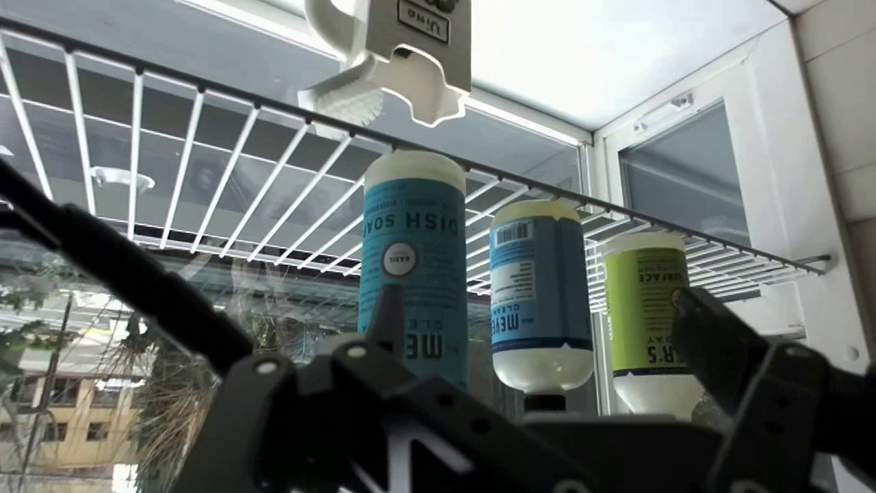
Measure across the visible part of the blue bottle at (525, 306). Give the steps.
Physical size ~ 6.4 cm
Endpoints: (491, 308), (588, 303)
Apparent size = sqrt((588 - 491)**2 + (308 - 303)**2) = 97 px
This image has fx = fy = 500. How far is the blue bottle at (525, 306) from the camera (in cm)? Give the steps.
Distance from the camera = focal length * physical size / apparent size = 500 * 6.4 / 97 = 33.0 cm
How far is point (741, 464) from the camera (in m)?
0.074
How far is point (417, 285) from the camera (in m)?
0.259
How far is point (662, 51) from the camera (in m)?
0.698
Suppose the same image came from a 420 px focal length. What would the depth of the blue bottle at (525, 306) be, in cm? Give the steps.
Distance from the camera = focal length * physical size / apparent size = 420 * 6.4 / 97 = 27.7 cm
